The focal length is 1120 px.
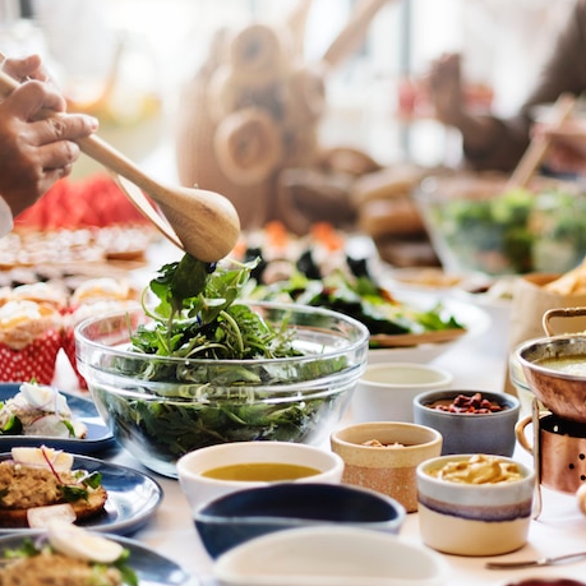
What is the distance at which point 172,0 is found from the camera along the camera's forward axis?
281 inches

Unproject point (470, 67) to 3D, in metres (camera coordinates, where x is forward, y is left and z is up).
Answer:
(7.63, -1.21, 1.54)

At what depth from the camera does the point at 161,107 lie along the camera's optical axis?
3.44 metres

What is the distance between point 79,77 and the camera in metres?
4.24

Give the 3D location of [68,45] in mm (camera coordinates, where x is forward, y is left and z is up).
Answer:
(4561, 922, 1016)

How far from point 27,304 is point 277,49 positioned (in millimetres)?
1291

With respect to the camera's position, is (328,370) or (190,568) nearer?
(190,568)

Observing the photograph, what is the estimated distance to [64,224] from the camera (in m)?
2.98

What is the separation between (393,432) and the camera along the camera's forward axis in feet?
4.38

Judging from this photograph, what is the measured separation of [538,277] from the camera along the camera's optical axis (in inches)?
73.5

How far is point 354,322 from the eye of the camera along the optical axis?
1.57m

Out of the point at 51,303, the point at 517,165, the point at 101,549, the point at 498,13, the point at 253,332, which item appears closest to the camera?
the point at 101,549

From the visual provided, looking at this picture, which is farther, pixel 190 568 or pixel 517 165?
pixel 517 165

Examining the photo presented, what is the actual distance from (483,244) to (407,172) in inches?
21.6

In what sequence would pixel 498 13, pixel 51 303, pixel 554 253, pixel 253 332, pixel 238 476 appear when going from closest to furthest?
pixel 238 476 < pixel 253 332 < pixel 51 303 < pixel 554 253 < pixel 498 13

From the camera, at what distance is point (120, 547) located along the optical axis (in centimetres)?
101

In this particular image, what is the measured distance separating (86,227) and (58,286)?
3.08ft

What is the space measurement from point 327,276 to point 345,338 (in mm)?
615

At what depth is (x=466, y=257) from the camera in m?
2.73

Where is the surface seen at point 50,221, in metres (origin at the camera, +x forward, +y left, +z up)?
(2.98, 0.65, 0.19)

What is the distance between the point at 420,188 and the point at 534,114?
1308 mm

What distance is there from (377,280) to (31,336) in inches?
35.6
